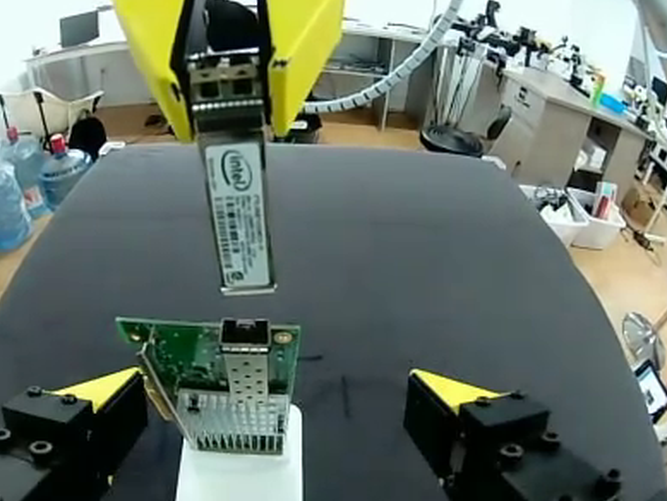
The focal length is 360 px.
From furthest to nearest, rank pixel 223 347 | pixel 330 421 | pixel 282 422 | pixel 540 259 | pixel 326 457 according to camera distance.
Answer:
1. pixel 540 259
2. pixel 330 421
3. pixel 326 457
4. pixel 282 422
5. pixel 223 347

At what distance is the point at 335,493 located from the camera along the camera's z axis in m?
0.20

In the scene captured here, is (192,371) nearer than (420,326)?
Yes

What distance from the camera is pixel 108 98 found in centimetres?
249.7

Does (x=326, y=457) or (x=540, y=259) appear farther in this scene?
(x=540, y=259)

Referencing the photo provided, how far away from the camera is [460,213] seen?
461mm

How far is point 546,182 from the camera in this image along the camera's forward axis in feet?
5.81

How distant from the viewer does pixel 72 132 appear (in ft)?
4.92

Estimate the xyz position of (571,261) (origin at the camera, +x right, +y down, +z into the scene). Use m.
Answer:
(0.331, 0.017, 0.418)

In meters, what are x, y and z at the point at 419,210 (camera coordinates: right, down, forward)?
(0.111, -0.051, 0.453)

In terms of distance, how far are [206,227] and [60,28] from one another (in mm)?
2516

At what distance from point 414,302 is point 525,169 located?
173.9 centimetres

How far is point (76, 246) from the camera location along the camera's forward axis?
0.33 m

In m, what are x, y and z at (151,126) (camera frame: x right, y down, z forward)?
(-1.357, -0.958, 2.377)

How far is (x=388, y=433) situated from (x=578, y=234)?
78.09 inches

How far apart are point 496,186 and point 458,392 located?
516 mm

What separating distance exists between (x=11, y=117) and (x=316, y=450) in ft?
7.35

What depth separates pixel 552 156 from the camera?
1658 mm

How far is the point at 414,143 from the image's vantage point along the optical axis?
255.6 cm

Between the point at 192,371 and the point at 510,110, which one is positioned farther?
the point at 510,110

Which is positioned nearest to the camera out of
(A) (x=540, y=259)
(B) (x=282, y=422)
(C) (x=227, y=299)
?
(B) (x=282, y=422)

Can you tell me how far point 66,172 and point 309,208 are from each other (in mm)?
1284

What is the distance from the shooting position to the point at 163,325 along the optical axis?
112 millimetres
